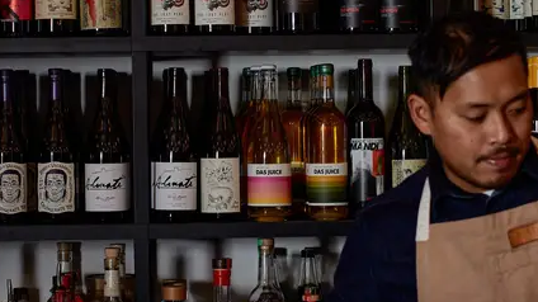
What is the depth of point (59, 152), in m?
2.45
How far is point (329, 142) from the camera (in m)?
2.46
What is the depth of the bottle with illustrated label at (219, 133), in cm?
248.0
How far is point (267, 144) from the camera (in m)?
2.52
